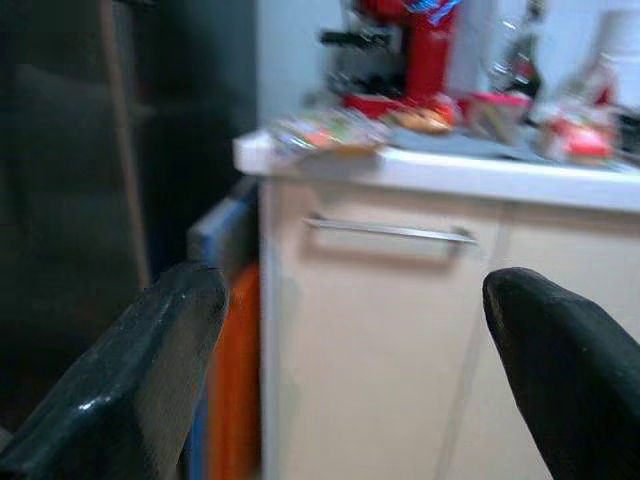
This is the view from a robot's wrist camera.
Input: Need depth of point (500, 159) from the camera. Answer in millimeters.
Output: 494
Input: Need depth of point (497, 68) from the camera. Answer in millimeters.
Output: 818
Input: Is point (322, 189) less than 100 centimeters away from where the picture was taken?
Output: yes
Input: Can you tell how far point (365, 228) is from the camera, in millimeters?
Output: 515
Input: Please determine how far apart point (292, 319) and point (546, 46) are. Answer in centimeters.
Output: 81.1
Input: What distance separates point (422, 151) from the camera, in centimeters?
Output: 50.8
